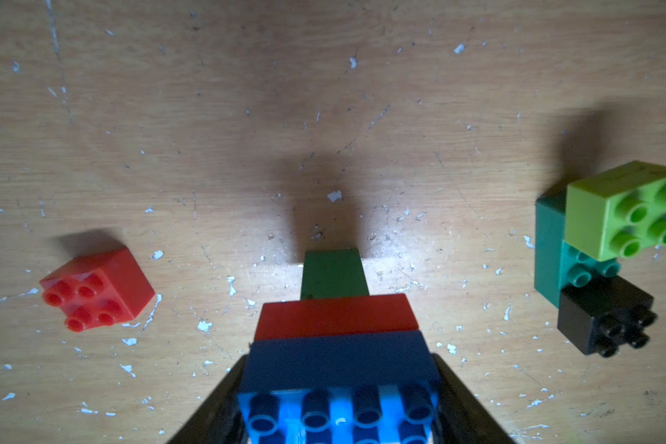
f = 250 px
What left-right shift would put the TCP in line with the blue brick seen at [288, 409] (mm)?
left: 13 mm
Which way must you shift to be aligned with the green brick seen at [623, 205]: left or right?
right
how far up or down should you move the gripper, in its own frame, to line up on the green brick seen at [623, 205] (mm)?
up: 48 mm
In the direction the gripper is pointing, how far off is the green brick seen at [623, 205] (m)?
0.034 m
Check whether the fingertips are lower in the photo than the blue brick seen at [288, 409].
no
